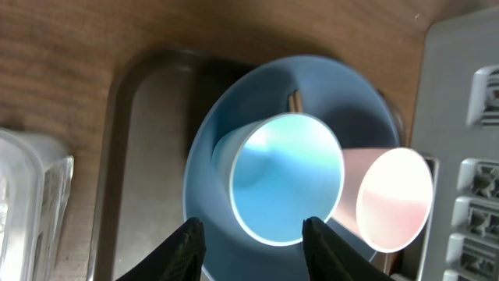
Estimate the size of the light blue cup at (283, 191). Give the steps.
Real size ≈ 7.5 cm
Opposite edges: (269, 118), (294, 243)
Apparent size = √((294 − 269)² + (243 − 118)²) = 127 px
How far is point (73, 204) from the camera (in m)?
0.182
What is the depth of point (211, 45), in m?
0.214
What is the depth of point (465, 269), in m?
0.262
